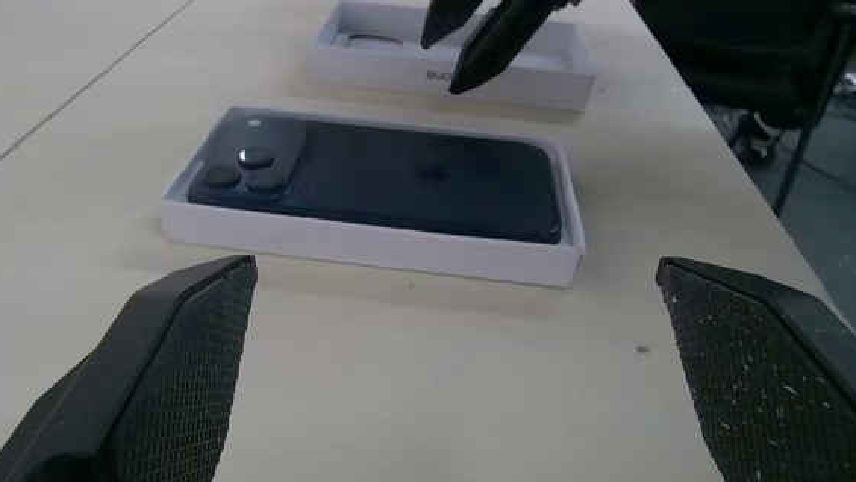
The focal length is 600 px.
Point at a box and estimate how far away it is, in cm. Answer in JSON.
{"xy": [546, 264], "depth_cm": 23.6}
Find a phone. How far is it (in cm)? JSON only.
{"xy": [290, 165], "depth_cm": 25.6}
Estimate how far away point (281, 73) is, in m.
0.396
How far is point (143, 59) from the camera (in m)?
0.390
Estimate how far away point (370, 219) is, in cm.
23.6
